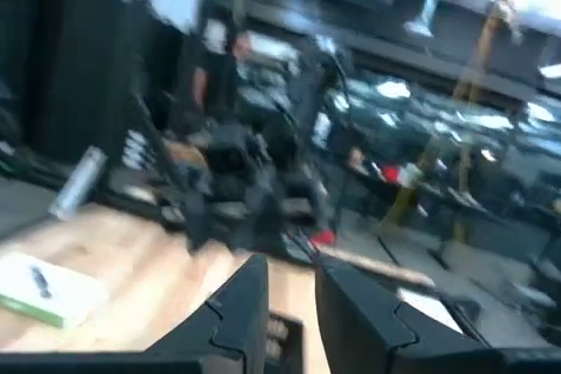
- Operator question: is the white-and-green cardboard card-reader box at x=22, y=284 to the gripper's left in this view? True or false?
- True
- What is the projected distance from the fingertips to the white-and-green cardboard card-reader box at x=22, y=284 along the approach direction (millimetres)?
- 264 mm
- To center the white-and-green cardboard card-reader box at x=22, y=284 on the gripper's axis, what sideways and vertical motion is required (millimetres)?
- 274 mm left, 168 mm down
